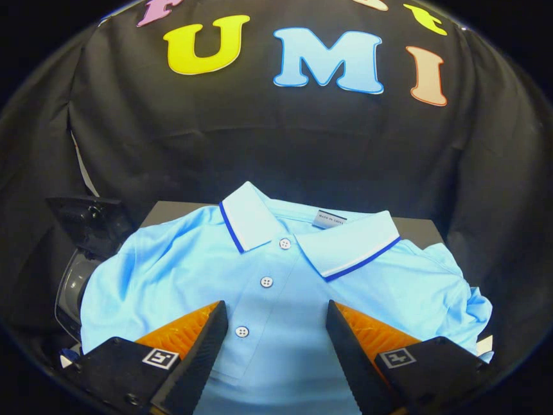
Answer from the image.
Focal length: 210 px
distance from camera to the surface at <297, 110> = 68.4 centimeters
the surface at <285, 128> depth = 73.3 centimeters
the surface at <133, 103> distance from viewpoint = 61.4 centimeters
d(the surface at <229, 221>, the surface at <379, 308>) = 16.8 centimeters
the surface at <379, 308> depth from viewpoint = 13.4 centimeters
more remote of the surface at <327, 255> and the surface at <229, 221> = The surface at <229, 221>
